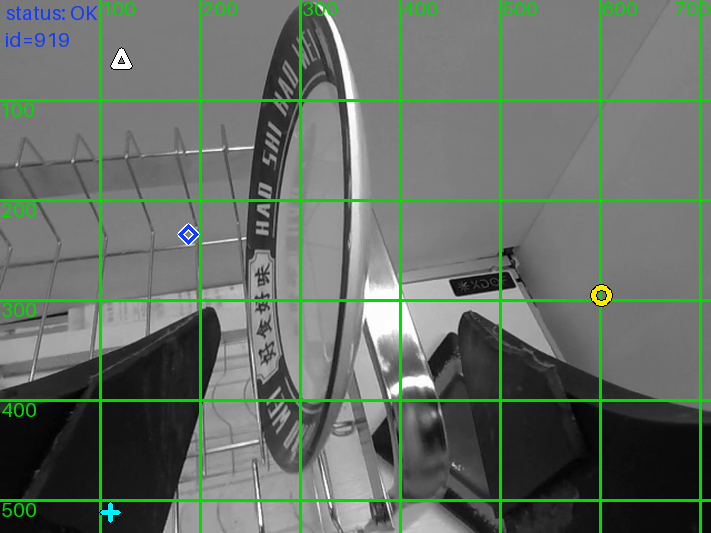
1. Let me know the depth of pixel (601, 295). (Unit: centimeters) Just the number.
60.0
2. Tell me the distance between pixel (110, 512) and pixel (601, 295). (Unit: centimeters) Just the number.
64.5
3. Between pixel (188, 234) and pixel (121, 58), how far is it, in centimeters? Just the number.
24.0
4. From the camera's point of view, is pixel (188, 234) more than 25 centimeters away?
Yes.
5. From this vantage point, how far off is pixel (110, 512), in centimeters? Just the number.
8.5
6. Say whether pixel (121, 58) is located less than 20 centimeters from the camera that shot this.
No.
